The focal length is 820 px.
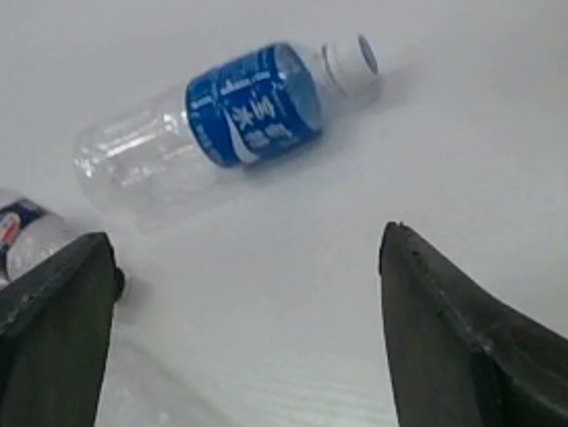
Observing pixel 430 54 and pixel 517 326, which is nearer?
pixel 517 326

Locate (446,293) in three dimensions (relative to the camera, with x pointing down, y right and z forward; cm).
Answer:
(1.0, 2.1, 10.8)

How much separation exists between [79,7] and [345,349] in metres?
0.465

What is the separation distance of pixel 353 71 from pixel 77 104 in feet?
0.976

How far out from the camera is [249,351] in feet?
1.559

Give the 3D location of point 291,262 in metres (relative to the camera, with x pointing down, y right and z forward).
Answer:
(0.028, 0.004, 0.487)

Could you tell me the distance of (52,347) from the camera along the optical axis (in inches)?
4.21

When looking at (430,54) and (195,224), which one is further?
(195,224)

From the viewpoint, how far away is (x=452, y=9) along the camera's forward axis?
1.646ft

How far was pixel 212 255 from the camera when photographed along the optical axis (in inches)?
20.58

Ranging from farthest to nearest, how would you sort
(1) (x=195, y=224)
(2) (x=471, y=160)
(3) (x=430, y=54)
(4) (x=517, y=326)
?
(1) (x=195, y=224) > (3) (x=430, y=54) > (2) (x=471, y=160) > (4) (x=517, y=326)

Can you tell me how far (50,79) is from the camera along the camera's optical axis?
0.722 metres

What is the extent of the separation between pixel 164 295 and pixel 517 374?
460 mm

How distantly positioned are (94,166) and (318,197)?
0.155m

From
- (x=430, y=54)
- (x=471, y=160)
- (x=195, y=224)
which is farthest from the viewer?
(x=195, y=224)

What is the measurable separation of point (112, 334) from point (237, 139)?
15.4 centimetres

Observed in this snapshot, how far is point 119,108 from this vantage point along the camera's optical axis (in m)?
0.644

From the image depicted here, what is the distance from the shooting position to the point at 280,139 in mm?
497

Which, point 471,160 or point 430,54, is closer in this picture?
point 471,160

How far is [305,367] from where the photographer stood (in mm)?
450

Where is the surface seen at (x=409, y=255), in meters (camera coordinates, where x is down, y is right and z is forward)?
(0.006, 0.019, 0.125)

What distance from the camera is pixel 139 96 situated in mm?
638

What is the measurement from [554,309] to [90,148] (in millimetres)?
310
